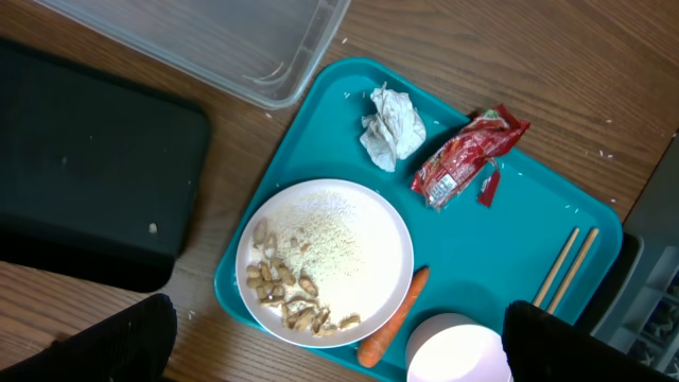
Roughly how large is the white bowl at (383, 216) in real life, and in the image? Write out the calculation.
Physical span ≈ 18.7 cm
Edge pixels: (236, 263), (413, 263)
Span in the image = 413 - 236 = 177 px
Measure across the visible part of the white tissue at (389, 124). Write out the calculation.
Physical span ≈ 6.1 cm
Edge pixels: (365, 148), (411, 104)
Span in the image = sqrt((411 - 365)^2 + (148 - 104)^2) = 64 px
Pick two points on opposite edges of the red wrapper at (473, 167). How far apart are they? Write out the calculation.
Physical span ≈ 12.0 cm
Edge pixels: (435, 208), (517, 120)
Span in the image = sqrt((517 - 435)^2 + (208 - 120)^2) = 120 px
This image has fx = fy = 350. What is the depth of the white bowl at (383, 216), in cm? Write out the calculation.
Distance = focal length * physical span / span in the image = 350 * 18.7 / 177 = 37.0 cm
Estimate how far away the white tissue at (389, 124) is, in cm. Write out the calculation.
Distance = focal length * physical span / span in the image = 350 * 6.1 / 64 = 33.4 cm
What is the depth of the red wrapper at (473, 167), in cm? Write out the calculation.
Distance = focal length * physical span / span in the image = 350 * 12.0 / 120 = 35.0 cm
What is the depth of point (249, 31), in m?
0.330
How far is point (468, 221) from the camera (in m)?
0.392
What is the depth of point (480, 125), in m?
0.349
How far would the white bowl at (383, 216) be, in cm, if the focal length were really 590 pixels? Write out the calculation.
Distance = focal length * physical span / span in the image = 590 * 18.7 / 177 = 62.3 cm
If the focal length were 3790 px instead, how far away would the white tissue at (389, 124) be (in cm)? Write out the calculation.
Distance = focal length * physical span / span in the image = 3790 * 6.1 / 64 = 361.2 cm
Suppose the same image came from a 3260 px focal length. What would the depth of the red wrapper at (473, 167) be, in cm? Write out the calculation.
Distance = focal length * physical span / span in the image = 3260 * 12.0 / 120 = 326.0 cm
